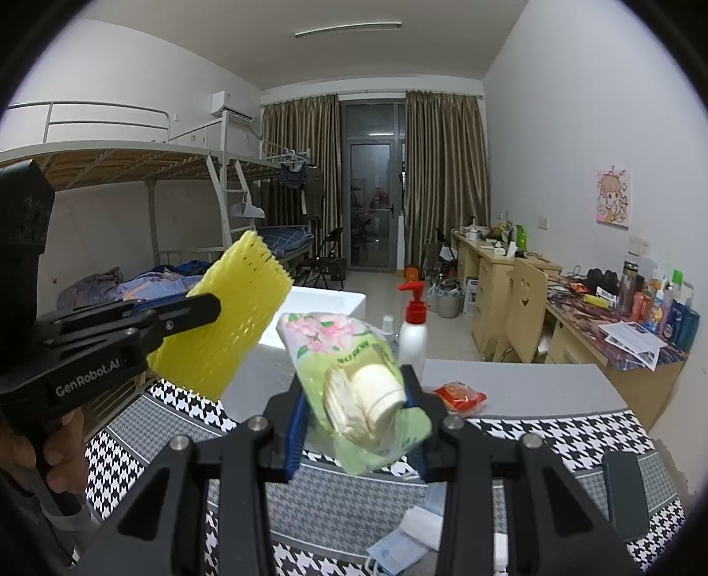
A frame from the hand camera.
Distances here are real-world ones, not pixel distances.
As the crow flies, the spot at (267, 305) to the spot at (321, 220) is 149 in.
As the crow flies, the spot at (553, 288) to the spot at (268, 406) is 49 in.
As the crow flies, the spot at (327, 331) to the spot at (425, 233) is 145 in.
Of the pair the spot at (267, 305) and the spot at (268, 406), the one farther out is the spot at (267, 305).
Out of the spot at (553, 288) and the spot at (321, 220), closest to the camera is the spot at (553, 288).
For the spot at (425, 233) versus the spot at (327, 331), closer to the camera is the spot at (327, 331).
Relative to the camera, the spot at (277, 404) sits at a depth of 4 in.
